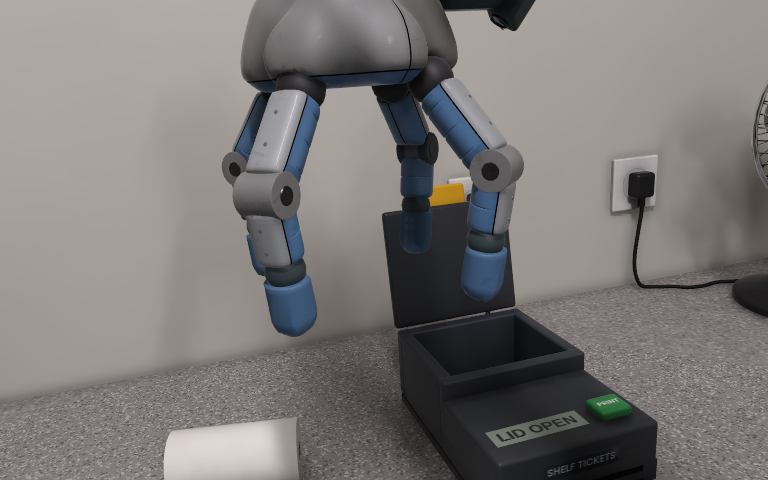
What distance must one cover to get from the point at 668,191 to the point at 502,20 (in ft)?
2.54

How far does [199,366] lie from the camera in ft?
2.62

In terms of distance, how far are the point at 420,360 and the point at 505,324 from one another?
0.14 meters

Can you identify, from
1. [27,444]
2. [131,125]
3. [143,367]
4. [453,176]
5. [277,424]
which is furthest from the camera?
[453,176]

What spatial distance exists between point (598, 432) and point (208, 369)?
50.8 cm

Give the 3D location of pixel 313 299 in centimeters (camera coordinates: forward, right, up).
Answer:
(27.7, -3.3, -2.8)

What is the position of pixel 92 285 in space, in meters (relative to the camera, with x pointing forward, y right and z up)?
(0.740, -0.362, -0.056)

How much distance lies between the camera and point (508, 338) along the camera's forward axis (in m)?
0.69

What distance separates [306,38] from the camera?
0.26m

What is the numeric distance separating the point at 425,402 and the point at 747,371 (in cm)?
39.7

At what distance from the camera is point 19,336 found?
0.73 metres

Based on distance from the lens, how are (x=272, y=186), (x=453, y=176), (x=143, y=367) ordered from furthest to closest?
1. (x=453, y=176)
2. (x=143, y=367)
3. (x=272, y=186)

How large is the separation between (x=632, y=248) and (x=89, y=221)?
2.669 ft

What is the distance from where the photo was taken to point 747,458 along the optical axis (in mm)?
547

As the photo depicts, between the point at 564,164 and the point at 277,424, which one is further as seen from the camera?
the point at 564,164

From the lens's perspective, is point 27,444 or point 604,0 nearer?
point 27,444

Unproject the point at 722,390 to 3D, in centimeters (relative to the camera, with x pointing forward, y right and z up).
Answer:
(66.1, 37.5, -16.7)

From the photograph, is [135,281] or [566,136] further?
[566,136]

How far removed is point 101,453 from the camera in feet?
2.03

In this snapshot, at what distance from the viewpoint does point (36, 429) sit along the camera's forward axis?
0.67m

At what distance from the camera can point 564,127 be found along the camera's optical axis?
89.5cm

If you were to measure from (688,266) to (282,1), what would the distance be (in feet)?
3.16

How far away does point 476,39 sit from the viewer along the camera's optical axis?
2.691 ft
